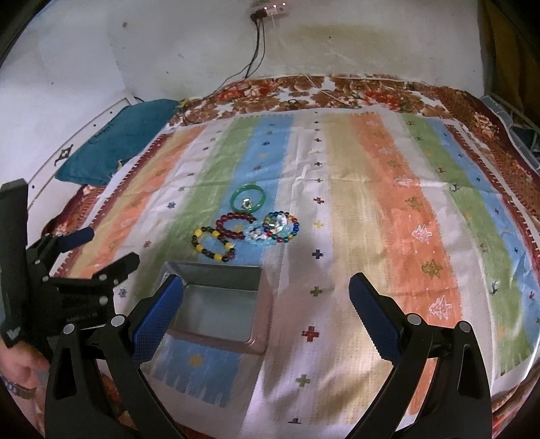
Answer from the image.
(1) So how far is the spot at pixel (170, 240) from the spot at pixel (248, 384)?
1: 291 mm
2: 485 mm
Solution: 1
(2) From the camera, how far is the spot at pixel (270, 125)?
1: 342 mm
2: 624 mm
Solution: 2
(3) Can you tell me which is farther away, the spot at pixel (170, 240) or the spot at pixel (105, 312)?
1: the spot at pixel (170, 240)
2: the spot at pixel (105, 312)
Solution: 1
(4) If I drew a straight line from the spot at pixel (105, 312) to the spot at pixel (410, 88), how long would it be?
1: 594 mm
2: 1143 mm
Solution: 2
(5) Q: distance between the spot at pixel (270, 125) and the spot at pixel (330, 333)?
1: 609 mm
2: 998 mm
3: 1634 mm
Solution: 1
